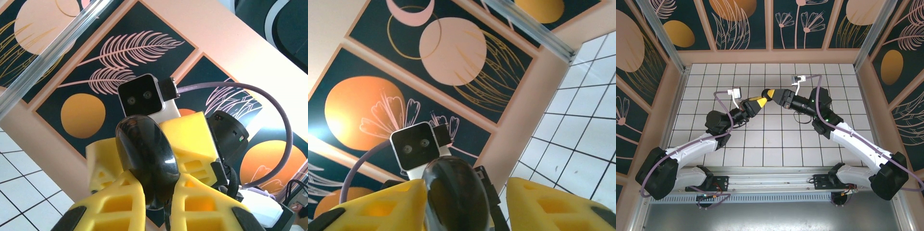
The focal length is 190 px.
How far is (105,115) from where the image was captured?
2.444ft

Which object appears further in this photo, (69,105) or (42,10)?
(69,105)

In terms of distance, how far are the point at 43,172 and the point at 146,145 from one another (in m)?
0.711

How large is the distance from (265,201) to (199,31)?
0.644m

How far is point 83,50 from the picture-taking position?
2.503 ft

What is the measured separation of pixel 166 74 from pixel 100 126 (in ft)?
1.082

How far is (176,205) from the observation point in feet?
0.213

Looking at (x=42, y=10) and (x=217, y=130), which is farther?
(x=42, y=10)

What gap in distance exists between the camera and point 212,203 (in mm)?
68

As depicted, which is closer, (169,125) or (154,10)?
(169,125)

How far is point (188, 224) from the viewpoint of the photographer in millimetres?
58

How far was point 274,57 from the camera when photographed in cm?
76.0

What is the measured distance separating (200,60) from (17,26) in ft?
2.056

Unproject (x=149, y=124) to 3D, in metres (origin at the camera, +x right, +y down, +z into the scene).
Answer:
(-0.002, 0.004, 0.091)

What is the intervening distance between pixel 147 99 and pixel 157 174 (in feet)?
0.410

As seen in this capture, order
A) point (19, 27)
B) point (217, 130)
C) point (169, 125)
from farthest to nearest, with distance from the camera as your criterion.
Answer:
point (19, 27) > point (217, 130) > point (169, 125)

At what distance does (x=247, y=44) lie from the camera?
76.3 centimetres

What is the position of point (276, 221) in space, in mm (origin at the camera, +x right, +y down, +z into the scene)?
(256, 217, 390)

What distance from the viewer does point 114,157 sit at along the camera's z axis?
0.124m

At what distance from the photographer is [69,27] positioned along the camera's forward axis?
2.424ft

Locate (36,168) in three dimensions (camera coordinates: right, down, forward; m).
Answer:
(-0.400, 0.177, 0.646)

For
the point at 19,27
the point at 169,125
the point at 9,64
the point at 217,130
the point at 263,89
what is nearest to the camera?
the point at 169,125

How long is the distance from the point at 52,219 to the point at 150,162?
0.580 metres
